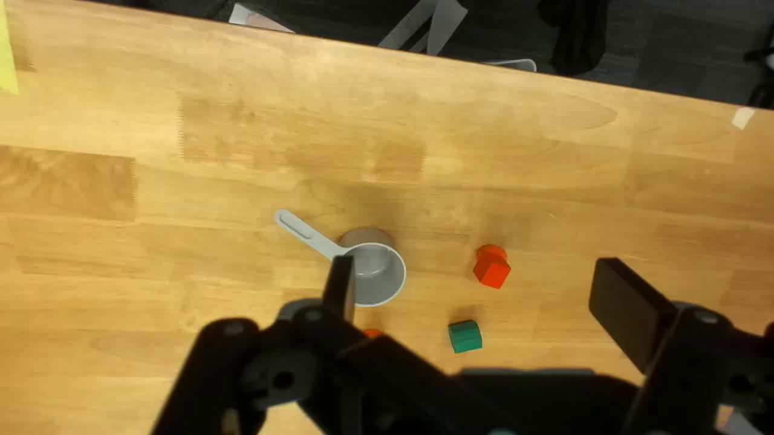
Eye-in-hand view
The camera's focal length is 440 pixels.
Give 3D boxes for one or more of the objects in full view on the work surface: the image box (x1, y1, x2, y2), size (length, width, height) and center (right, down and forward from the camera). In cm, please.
1. orange object: [473, 245, 511, 289], [4.0, 3.0, 5.4], [13.1, 5.7, 56.3] cm
2. green block: [449, 320, 483, 353], [4.1, 3.1, 3.5], [10.7, 16.3, 61.7] cm

